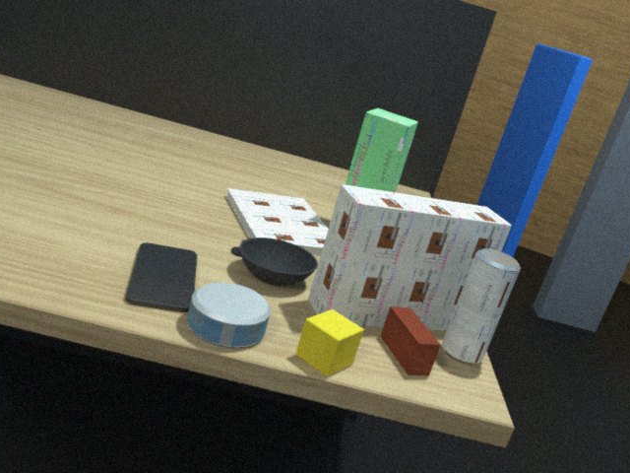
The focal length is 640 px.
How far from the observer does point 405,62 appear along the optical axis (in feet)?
4.45

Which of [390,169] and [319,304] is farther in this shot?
[390,169]

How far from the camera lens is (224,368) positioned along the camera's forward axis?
0.67m

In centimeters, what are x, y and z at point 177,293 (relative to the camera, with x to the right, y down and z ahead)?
(-15.4, 6.4, 73.3)

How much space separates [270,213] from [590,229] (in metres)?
1.86

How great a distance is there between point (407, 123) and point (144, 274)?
458 mm

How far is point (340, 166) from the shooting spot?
144.6cm

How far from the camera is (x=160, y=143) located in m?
1.26

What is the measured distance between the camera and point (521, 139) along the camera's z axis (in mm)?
1994

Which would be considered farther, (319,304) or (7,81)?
(7,81)

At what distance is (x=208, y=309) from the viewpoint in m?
0.66

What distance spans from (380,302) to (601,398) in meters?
1.69

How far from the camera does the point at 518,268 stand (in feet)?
2.39

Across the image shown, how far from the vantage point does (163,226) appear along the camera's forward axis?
2.990 ft

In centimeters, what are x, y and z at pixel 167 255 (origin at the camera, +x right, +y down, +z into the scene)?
(-18.3, 2.4, 81.2)

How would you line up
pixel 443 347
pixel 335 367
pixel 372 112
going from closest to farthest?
pixel 335 367 < pixel 443 347 < pixel 372 112

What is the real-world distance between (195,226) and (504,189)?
1344 mm
